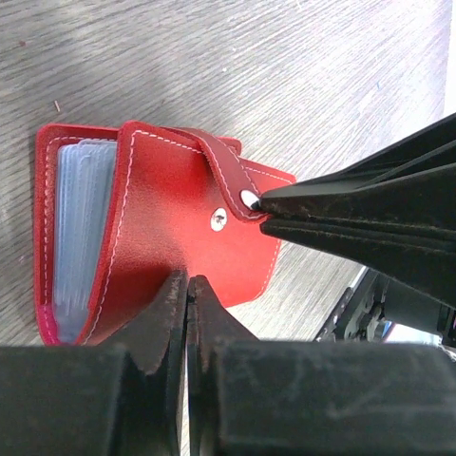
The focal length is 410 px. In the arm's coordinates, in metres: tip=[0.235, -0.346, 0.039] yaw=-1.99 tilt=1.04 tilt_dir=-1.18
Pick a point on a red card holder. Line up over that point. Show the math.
Red card holder: at (186, 182)
Spot straight below the gripper: (134, 266)
Offset right in the picture ≈ -0.003 m
Offset up in the picture ≈ 0.035 m
Picture right, in the arm's axes = (cos(yaw), sin(yaw)) = (cos(-1.99), sin(-1.99)) = (-0.407, -0.913)
Picture up, in the arm's axes = (-sin(yaw), cos(yaw)) = (0.913, -0.407)
Move = offset right × picture right + offset up × picture up = -0.003 × (-0.407, -0.913) + 0.035 × (0.913, -0.407) = (0.033, -0.012) m
Goal = tip + move = (0.235, -0.346) + (0.033, -0.012) = (0.268, -0.358) m
Length of the move = √(0.033² + (-0.012)²) = 0.035 m
Lined up before the move (within 0.02 m)? 0.035 ≥ 0.02, so no
